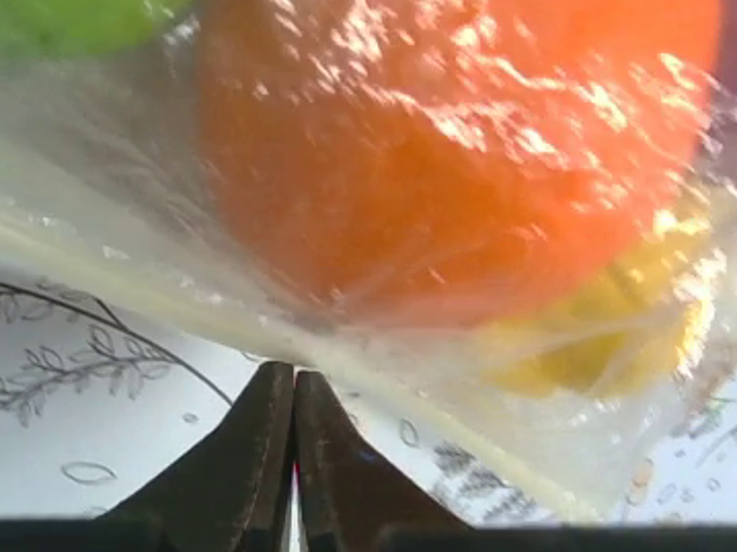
1. Which is closest to the camera between the point at x=678, y=452 and the point at x=206, y=228?
point at x=206, y=228
2. What's the z-distance of the point at x=17, y=329 from the camera? Report lengths in mm.
146
3. 230 millimetres: is the point at x=200, y=202 farther than that from the camera?
No.
4. Tell me the distance between the camera and the point at x=111, y=115. Report lengths in mm.
137
5. depth from camera for the point at x=126, y=339
Report lengths in mm.
160
6. What's the distance to the point at x=165, y=353 from the camera position? Report lengths in mm.
166
7. I want to know how far the point at x=678, y=452 is from the point at x=206, y=228. Report lengths in mm.
216
8. Checking: how far is the point at x=111, y=115 from the point at x=17, y=329? Report lengths in mm.
45
